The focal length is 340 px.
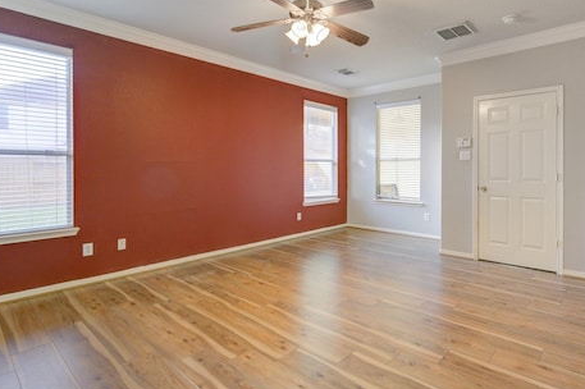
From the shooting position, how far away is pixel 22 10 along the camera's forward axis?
324 centimetres

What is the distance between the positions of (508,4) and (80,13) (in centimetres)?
409

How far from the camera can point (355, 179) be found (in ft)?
21.5

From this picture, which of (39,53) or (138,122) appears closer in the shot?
(39,53)

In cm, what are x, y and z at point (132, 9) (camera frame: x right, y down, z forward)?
(-152, -179, 333)

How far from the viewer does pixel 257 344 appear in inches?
95.8

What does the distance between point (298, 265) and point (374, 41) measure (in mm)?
2839

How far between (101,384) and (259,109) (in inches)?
151

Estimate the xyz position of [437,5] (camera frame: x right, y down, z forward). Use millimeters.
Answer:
(1343, -1751, 2887)

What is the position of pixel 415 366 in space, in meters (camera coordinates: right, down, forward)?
(0.75, 1.02, 2.07)

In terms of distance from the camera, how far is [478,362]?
2.06 metres

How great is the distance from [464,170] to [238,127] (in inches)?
124

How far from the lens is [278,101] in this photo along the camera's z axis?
17.6 feet

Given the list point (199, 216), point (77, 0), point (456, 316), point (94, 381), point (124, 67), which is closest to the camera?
point (94, 381)

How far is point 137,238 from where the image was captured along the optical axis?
13.5 ft

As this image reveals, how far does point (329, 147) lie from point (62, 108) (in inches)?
161

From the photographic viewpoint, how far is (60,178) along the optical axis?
3572mm

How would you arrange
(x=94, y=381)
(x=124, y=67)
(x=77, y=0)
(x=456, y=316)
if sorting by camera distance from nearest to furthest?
(x=94, y=381)
(x=456, y=316)
(x=77, y=0)
(x=124, y=67)

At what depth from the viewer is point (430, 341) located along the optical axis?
2.34 metres

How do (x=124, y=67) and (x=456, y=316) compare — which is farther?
(x=124, y=67)

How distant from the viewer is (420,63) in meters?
4.61

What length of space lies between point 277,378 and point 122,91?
3.32 m

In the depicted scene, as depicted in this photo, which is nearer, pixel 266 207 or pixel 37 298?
pixel 37 298
